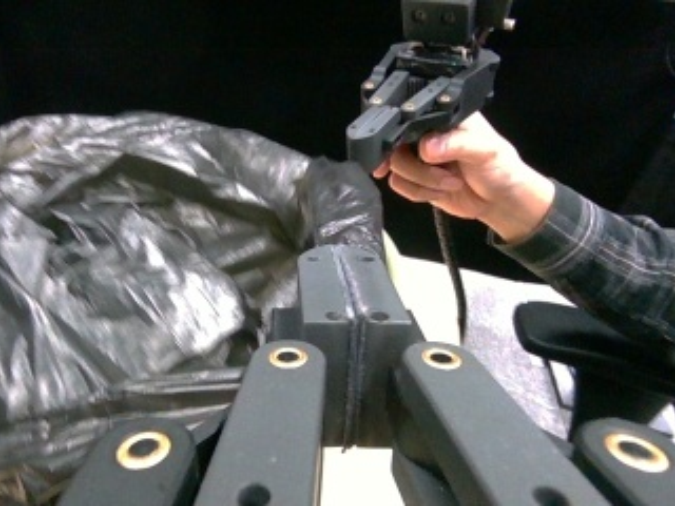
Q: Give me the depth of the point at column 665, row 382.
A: Approx. 18.9 inches
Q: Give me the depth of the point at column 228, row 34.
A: Approx. 47.2 inches
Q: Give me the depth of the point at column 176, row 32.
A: Approx. 48.0 inches
